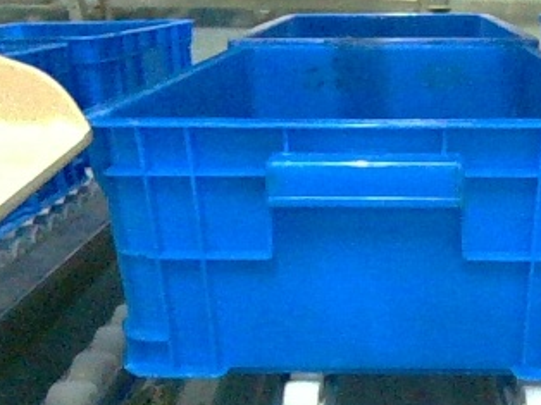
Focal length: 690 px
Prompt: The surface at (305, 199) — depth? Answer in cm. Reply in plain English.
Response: Looking through the camera, the surface at (305, 199) is about 36.9 cm away.

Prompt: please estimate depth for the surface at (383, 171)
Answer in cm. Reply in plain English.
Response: In this image, the depth of the surface at (383, 171) is roughly 36.1 cm.

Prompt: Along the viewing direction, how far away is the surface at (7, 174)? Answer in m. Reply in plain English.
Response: The estimated depth of the surface at (7, 174) from the camera is 0.343 m.

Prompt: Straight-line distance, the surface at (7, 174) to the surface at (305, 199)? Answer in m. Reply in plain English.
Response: The segment joining the surface at (7, 174) and the surface at (305, 199) has a length of 0.140 m.

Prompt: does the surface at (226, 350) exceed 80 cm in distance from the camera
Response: No

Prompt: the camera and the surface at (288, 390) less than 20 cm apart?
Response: No

